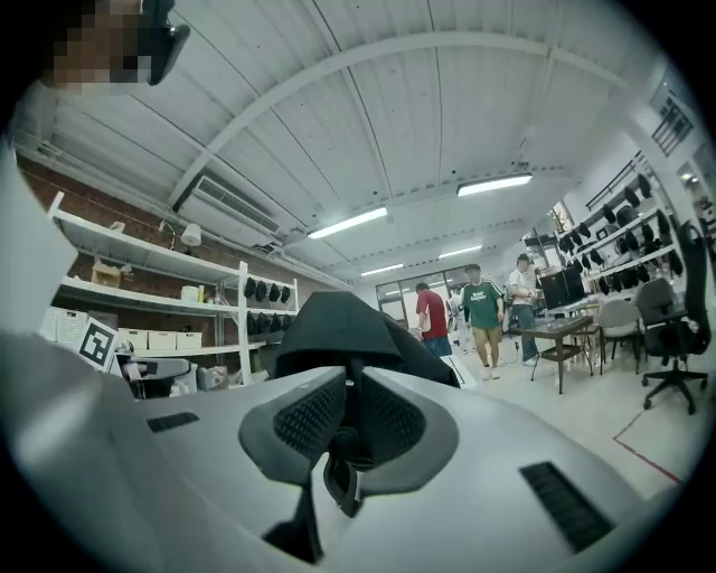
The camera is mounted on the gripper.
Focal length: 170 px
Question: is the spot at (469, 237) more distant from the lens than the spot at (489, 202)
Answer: Yes

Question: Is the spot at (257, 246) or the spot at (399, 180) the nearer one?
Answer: The spot at (399, 180)

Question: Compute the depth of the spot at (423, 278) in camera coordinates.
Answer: 5.9 m

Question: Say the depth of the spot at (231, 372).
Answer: 1.9 m

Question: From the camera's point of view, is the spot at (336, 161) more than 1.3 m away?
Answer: Yes

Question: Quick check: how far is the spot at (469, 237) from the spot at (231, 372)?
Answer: 5.8 m

